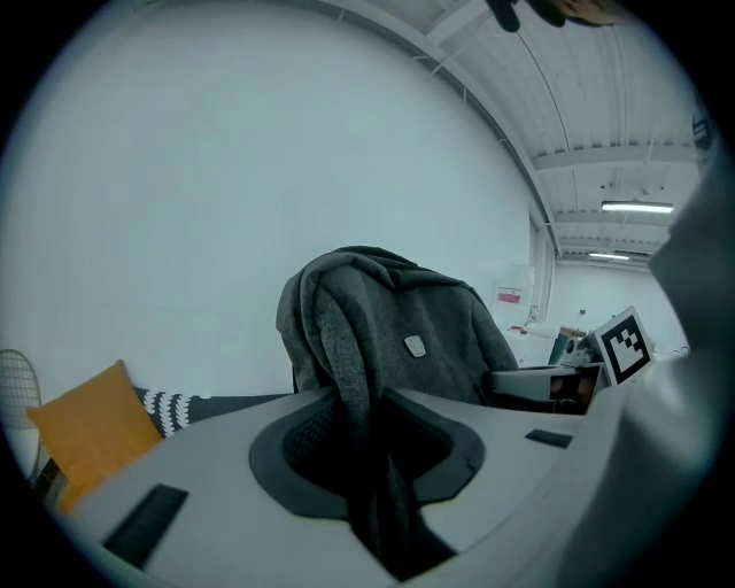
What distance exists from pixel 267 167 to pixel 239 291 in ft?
1.311

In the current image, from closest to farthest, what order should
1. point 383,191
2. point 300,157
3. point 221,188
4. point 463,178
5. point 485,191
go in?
point 221,188
point 300,157
point 383,191
point 463,178
point 485,191

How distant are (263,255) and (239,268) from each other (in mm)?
81

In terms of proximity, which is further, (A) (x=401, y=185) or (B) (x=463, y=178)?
(B) (x=463, y=178)

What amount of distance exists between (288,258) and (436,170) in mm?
871

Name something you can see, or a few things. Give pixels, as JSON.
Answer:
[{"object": "strap", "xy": [345, 380]}]

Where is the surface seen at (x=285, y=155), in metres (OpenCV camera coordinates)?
(-0.270, -0.458, 0.448)

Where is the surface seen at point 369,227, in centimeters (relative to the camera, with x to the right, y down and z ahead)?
(0.6, -25.3, 63.2)

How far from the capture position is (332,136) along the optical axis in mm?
507

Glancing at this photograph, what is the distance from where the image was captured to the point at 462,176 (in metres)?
0.889

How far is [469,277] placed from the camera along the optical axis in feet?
3.311

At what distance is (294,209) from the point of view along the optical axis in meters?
0.496

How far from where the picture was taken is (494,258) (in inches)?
46.57

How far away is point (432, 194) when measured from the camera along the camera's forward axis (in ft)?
2.541

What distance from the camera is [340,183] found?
1.817 ft

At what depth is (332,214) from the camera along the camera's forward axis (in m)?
0.558

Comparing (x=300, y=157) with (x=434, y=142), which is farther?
(x=434, y=142)

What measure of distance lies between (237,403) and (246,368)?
0.436 feet
